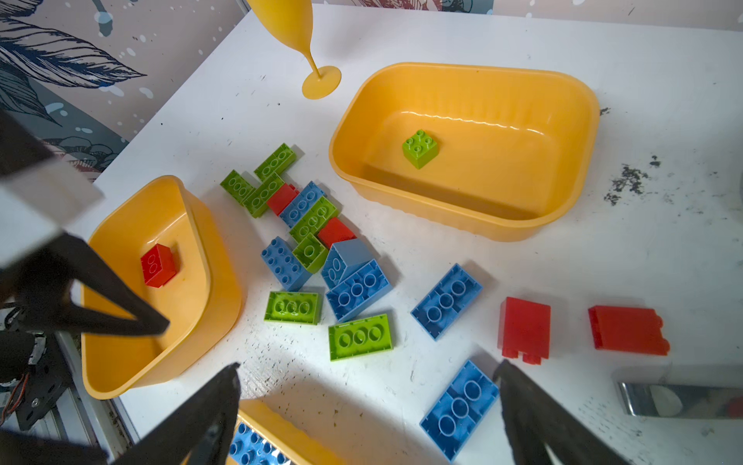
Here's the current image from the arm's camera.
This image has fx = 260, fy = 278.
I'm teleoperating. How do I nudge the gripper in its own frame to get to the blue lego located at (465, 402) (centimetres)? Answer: right by 7.7, down by 12.1, forward by 6.4
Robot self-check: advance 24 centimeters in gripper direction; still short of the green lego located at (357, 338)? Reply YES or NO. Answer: NO
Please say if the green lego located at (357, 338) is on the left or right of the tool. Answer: left
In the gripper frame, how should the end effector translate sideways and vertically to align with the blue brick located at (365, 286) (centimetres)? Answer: left by 0.3, down by 8.7
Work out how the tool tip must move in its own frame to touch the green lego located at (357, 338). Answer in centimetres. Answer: left by 1.1, down by 12.4, forward by 12.8
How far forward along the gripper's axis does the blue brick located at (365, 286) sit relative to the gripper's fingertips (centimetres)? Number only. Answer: 15.8
